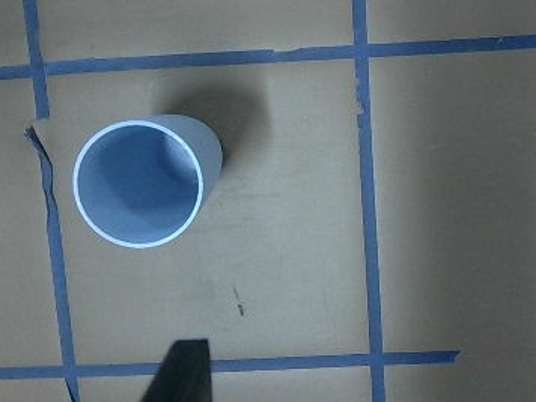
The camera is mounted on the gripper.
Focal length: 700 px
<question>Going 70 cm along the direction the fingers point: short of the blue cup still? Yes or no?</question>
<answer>No</answer>
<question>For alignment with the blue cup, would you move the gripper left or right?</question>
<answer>Left</answer>
